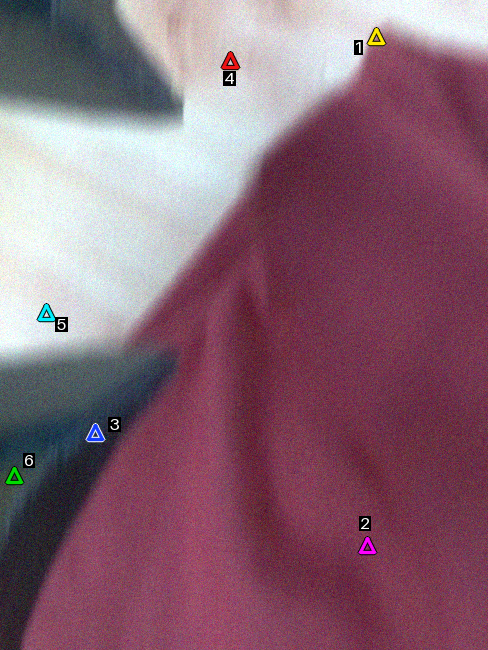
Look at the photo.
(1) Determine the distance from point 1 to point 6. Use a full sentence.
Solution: The distance from point 1 to point 6 is 19.0cm.
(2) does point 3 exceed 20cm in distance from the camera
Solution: no
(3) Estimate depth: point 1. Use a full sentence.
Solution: The camera's distance to point 1 comes out to 21.6cm.
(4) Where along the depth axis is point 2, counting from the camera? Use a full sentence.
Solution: Relative to the camera, point 2 sits at a depth of 16.6cm.
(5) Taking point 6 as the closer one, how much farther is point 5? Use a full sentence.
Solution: The additional distance from the camera to point 5, beyond point 6, is 16.0cm.
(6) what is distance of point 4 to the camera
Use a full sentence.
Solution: Measured from the camera, point 4 is 23.3cm away.
